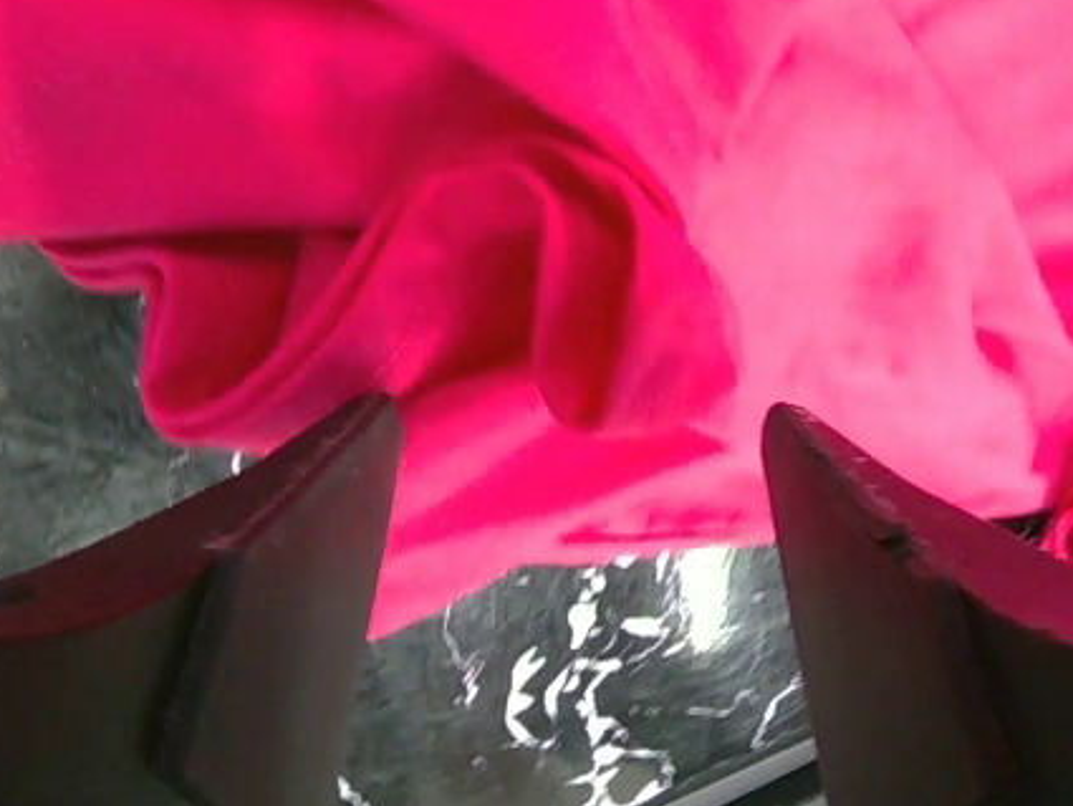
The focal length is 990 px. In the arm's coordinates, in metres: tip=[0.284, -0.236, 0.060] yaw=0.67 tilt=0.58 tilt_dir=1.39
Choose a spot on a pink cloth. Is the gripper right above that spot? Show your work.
Pink cloth: pixel (602, 69)
Spot straight below the gripper: (579, 422)
Offset right in the image ≈ 0.011 m
Offset up in the image ≈ 0.048 m
Image right, in the arm's axes = (cos(yaw), sin(yaw)) = (cos(0.67), sin(0.67)) = (0.784, 0.621)
Image up, in the arm's axes = (-sin(yaw), cos(yaw)) = (-0.621, 0.784)
Move = offset right × image right + offset up × image up = 0.011 × (0.784, 0.621) + 0.048 × (-0.621, 0.784) = (-0.021, 0.044) m
Goal = tip + move = (0.284, -0.236) + (-0.021, 0.044) = (0.263, -0.192) m
Distance to move = √((-0.021)² + 0.044²) = 0.049 m
Lined up (within 0.02 m)? 0.049 ≥ 0.02, so no
